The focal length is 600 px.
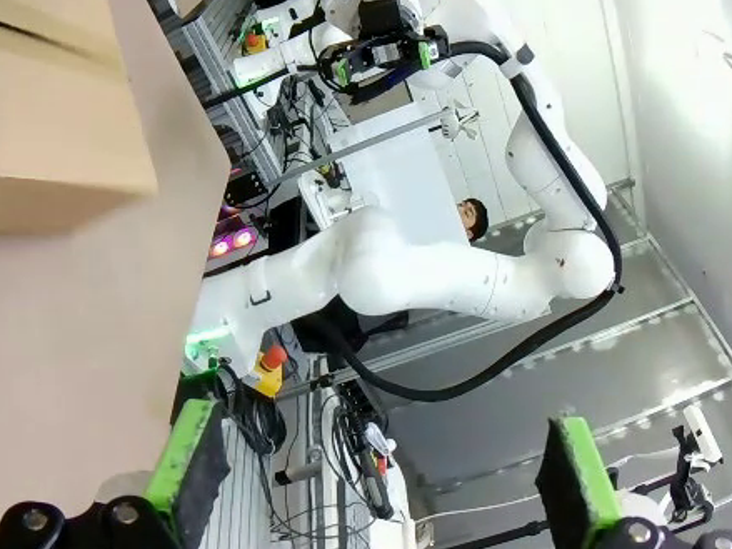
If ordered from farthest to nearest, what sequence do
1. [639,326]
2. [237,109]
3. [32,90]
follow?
[639,326] > [237,109] > [32,90]

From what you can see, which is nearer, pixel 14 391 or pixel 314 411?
pixel 14 391

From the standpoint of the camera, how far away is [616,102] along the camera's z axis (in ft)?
10.880

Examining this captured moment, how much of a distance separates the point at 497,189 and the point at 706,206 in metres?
1.182

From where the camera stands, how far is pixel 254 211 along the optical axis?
2261 millimetres

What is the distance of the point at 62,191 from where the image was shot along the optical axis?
1.323 feet

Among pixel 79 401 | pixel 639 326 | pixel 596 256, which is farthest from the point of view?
pixel 639 326

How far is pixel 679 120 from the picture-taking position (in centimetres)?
275.7

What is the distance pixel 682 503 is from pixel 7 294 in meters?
0.853

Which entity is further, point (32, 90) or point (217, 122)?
point (217, 122)

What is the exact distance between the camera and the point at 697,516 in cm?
75.2

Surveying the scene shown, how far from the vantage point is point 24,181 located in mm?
347

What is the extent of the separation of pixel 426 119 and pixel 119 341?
1613mm

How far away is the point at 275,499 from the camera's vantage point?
110.0 cm

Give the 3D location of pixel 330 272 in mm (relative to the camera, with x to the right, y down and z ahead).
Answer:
(-54, -3, 934)

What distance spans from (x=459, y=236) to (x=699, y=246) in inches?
66.55

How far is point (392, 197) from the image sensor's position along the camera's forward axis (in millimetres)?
2137

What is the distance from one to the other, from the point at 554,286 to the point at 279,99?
1.436 metres

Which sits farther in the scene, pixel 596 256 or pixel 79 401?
pixel 596 256

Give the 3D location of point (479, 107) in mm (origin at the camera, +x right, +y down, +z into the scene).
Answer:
(583, -853, 2986)

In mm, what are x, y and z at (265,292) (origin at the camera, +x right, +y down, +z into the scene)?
(-155, 28, 926)

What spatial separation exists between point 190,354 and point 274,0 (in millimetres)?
1968

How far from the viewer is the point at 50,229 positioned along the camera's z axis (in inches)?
19.25
